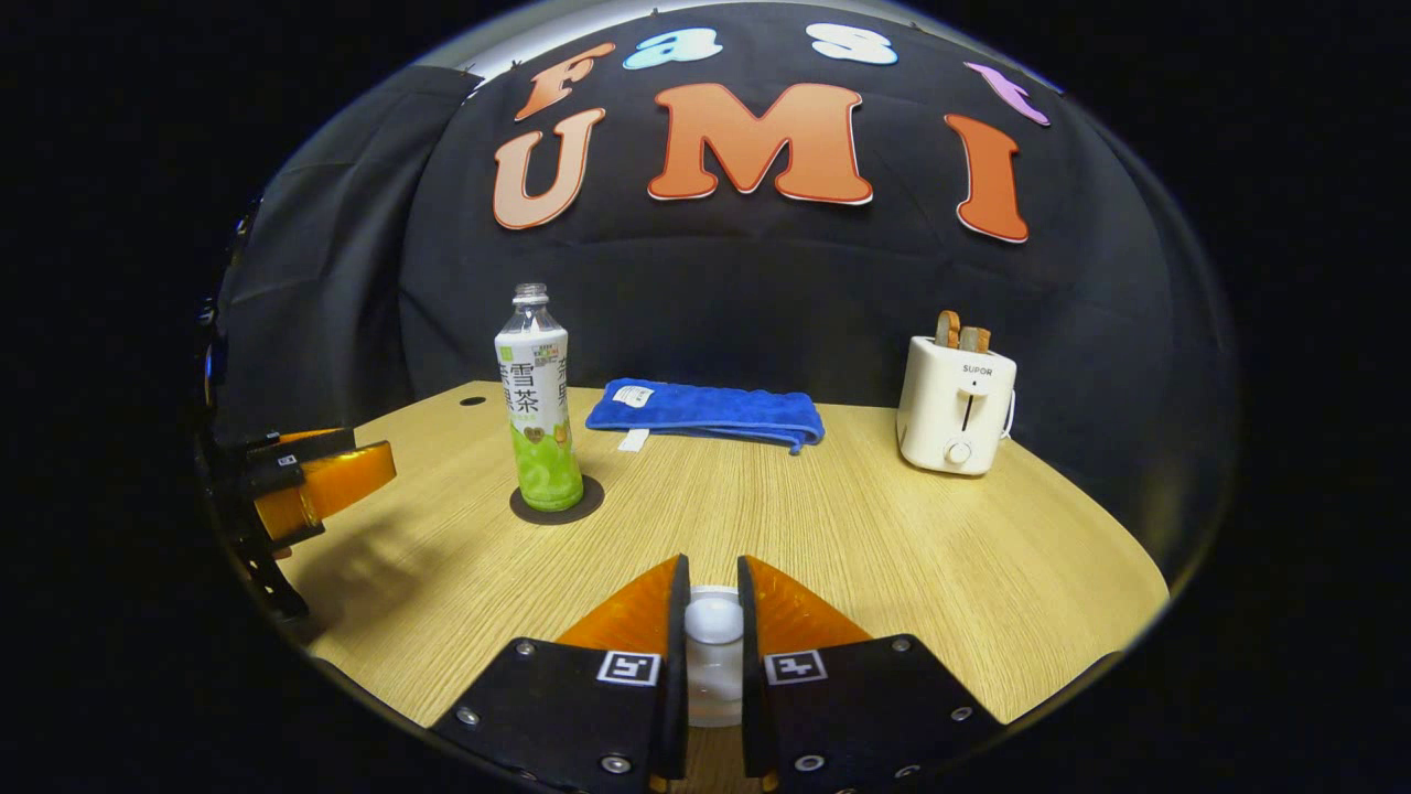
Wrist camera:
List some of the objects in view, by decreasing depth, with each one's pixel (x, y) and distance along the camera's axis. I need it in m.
- orange letter: [513, 208]; 0.553 m
- blue towel: [793, 419]; 0.481 m
- white toaster: [955, 406]; 0.328 m
- green tea bottle: [531, 349]; 0.229 m

